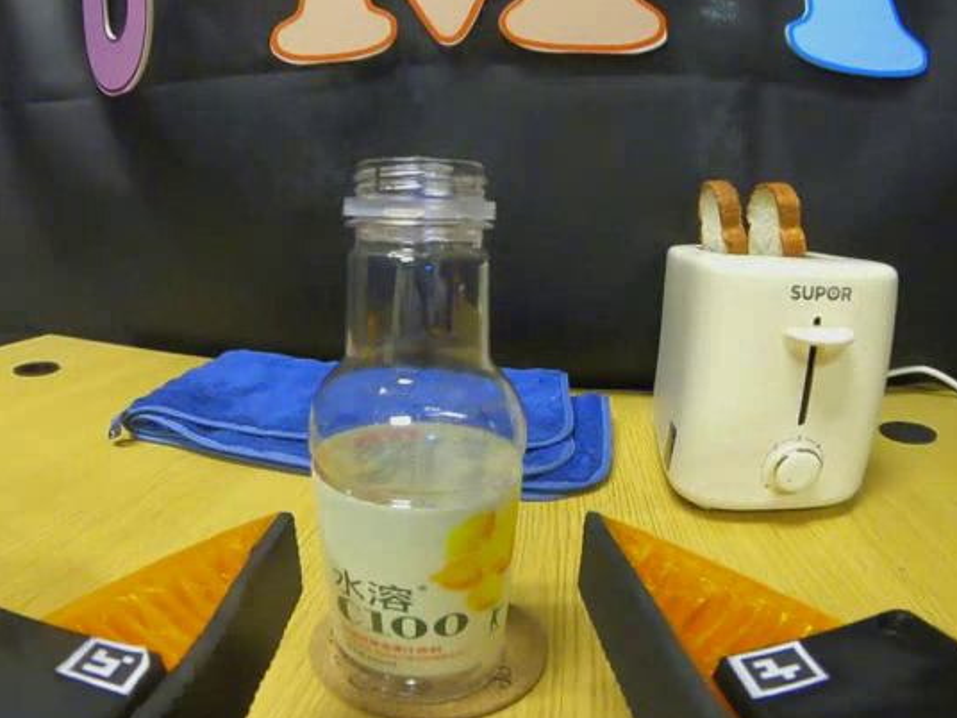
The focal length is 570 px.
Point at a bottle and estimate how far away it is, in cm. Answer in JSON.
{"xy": [418, 422], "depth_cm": 12.7}
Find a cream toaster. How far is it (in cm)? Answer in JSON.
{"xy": [775, 318], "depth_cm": 25.4}
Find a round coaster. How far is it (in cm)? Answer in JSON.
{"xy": [513, 681], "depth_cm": 15.9}
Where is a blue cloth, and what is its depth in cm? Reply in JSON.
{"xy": [227, 413], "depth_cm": 39.1}
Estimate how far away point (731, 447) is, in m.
0.268
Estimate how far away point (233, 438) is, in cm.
36.1
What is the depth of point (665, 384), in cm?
37.7
